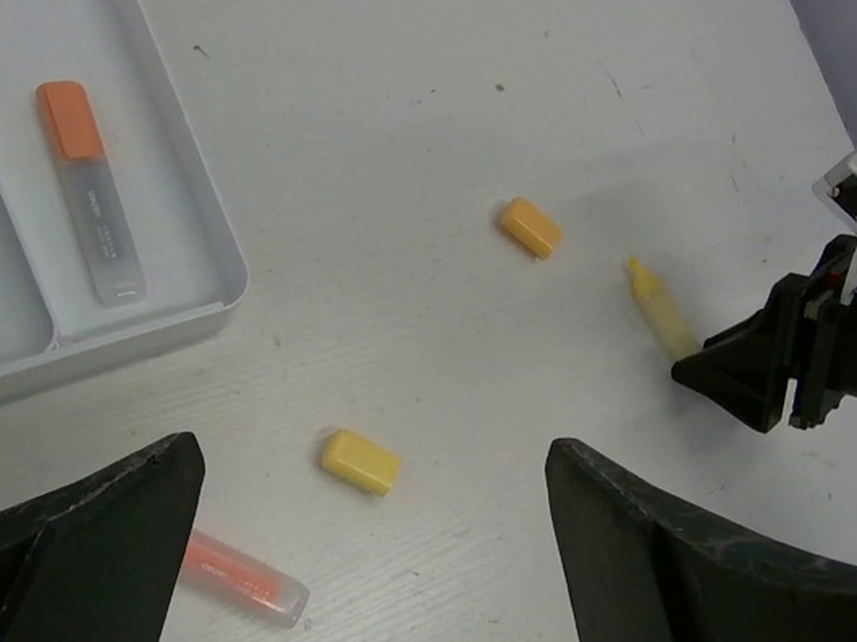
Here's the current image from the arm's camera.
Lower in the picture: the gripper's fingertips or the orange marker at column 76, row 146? The gripper's fingertips
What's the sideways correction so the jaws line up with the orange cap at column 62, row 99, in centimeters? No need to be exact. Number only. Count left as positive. 16
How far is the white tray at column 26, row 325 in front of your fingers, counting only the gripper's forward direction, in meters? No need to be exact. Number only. 0.13
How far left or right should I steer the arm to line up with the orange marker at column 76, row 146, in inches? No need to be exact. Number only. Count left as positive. 6
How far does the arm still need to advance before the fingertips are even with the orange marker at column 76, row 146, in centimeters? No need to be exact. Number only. 20
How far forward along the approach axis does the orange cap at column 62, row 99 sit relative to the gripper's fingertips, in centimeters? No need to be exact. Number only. 22
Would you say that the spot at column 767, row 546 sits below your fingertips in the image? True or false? True
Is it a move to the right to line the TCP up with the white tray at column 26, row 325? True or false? False
